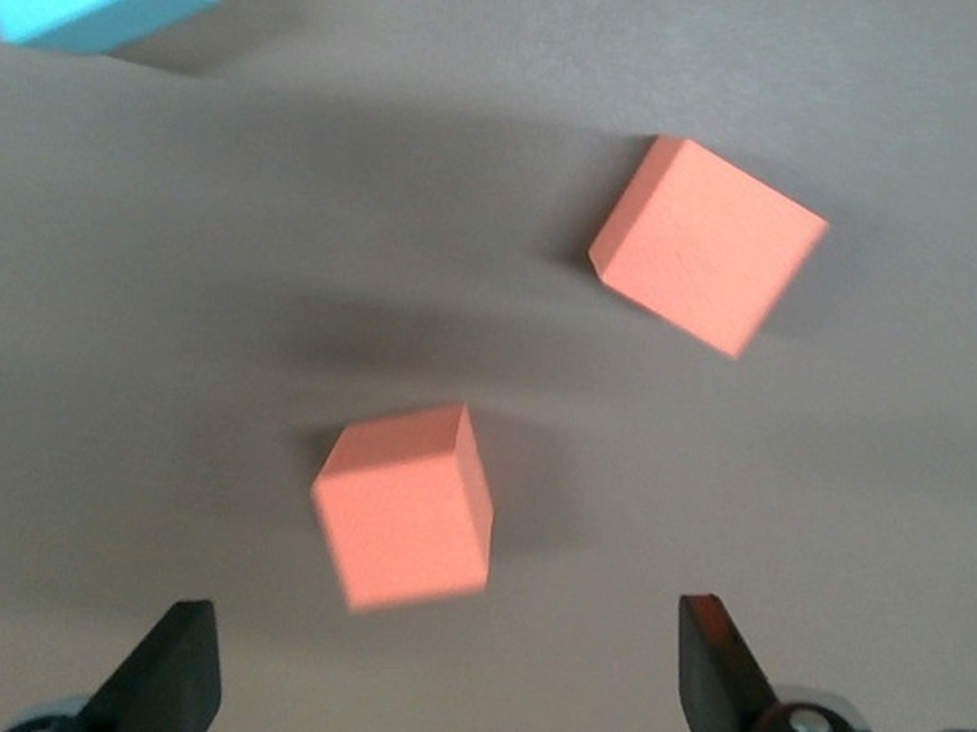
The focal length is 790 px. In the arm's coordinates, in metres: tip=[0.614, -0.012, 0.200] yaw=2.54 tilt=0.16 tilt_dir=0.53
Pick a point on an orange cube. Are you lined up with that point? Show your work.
Orange cube: pixel (402, 505)
Going straight down, the gripper lands at: (502, 340)
Offset right in the image ≈ -0.038 m
Offset up in the image ≈ -0.053 m
Image right, in the arm's axes = (cos(yaw), sin(yaw)) = (cos(2.54), sin(2.54)) = (-0.824, 0.566)
Image up, in the arm's axes = (-sin(yaw), cos(yaw)) = (-0.566, -0.824)
Move = offset right * image right + offset up * image up = -0.038 * (-0.824, 0.566) + (-0.053) * (-0.566, -0.824) = (0.061, 0.022) m
New position = tip + move = (0.614, -0.012) + (0.061, 0.022) = (0.675, 0.010) m
Length of the move = sqrt(0.061^2 + 0.022^2) = 0.065 m
Lined up (within 0.02 m)? 0.065 >= 0.02, so no
